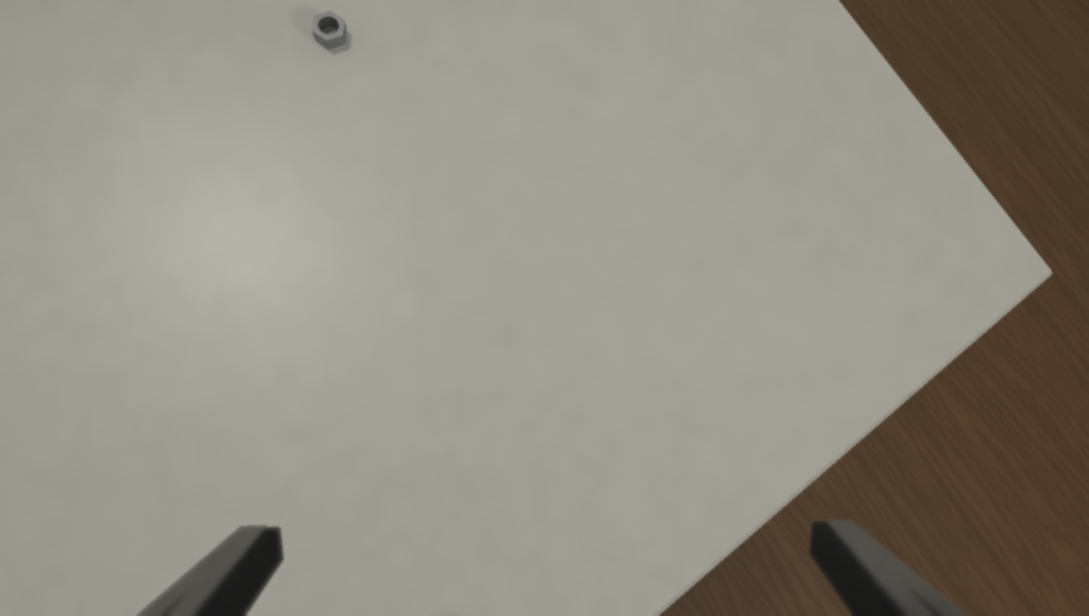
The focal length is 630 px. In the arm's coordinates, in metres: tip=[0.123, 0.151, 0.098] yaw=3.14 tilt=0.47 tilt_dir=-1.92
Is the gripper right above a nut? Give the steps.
Nut: at (329, 22)
Going straight down, the gripper lands at: (488, 497)
Gap right in the image ≈ -0.054 m
Gap up in the image ≈ 0.151 m
Image right, in the arm's axes = (cos(yaw), sin(yaw)) = (cos(3.14), sin(3.14)) = (-1.000, 0.002)
Image up, in the arm's axes = (-sin(yaw), cos(yaw)) = (-0.002, -1.000)
Move = gap right × image right + gap up × image up = -0.054 × (-1.000, 0.002) + 0.151 × (-0.002, -1.000) = (0.054, -0.151) m
Goal = tip + move = (0.123, 0.151) + (0.054, -0.151) = (0.177, 0.000) m
Length of the move = √(0.054² + (-0.151)²) = 0.160 m
Lined up (within 0.02 m)? 0.160 ≥ 0.02, so no
